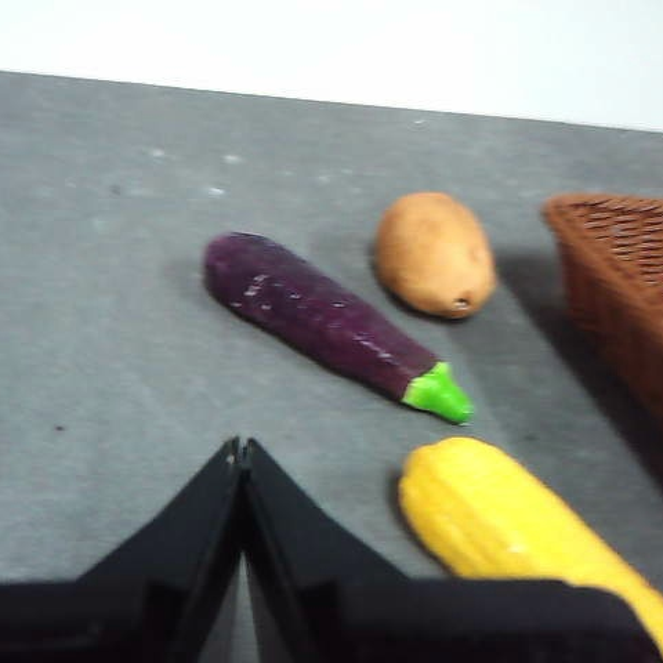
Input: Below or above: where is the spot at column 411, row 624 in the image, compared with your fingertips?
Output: below
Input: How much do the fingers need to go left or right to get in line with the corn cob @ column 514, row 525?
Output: right 3.6 inches
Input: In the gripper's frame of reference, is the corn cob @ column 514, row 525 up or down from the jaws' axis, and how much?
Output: down 2.5 inches
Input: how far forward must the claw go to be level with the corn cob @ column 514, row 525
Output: 2.4 inches
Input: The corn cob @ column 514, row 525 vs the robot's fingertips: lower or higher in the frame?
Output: lower
